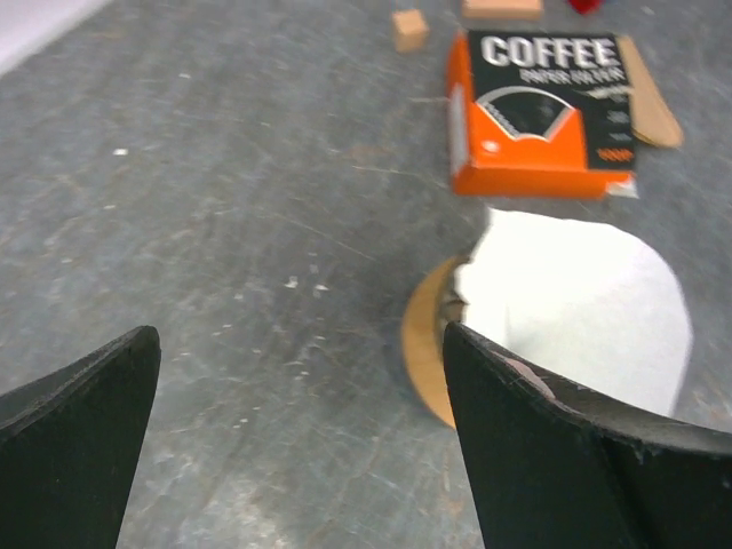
* **fingertip distance (the small tan block seen at (406, 46)):** 41.5 cm.
